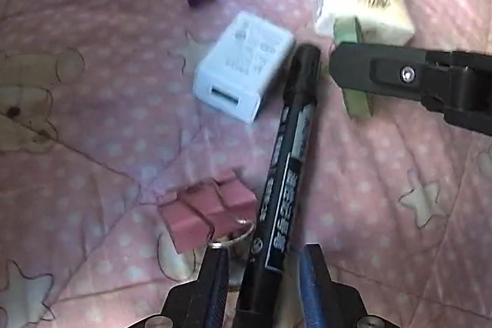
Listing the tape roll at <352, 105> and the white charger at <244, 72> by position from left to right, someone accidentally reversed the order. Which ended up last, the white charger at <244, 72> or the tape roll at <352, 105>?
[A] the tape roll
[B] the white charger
B
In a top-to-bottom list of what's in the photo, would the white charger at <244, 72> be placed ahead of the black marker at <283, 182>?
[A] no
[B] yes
B
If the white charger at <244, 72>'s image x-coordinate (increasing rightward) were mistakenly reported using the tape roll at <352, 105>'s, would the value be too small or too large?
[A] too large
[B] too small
A
